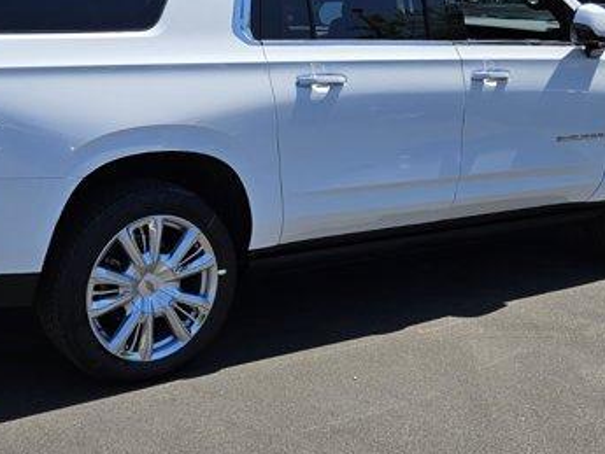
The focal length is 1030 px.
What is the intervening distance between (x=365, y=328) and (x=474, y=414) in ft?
3.35

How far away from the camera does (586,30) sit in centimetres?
529

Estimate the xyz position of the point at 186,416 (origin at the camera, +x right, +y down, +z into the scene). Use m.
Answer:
(-0.43, 0.71, 3.85)

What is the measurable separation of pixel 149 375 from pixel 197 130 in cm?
100

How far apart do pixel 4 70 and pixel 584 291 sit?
343cm

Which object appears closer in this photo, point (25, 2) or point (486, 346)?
point (25, 2)

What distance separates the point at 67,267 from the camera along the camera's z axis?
3.78 meters

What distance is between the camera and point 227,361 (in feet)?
14.5

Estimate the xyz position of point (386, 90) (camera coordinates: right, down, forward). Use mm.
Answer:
(369, -604, 4534)

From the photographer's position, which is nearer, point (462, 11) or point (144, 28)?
point (144, 28)

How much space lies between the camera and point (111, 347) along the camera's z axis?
3.98 metres

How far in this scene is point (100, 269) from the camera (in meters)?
3.88

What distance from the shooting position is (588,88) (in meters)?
5.44

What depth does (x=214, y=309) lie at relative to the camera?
424 centimetres

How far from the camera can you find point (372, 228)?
4722mm

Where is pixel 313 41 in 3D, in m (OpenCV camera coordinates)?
(0.04, -0.79, 4.36)

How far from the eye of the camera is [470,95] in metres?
4.88

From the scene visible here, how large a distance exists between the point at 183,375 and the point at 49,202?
101 centimetres

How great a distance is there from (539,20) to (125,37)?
2489 millimetres

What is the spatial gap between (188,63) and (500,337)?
6.50ft

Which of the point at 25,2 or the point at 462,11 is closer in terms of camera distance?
the point at 25,2
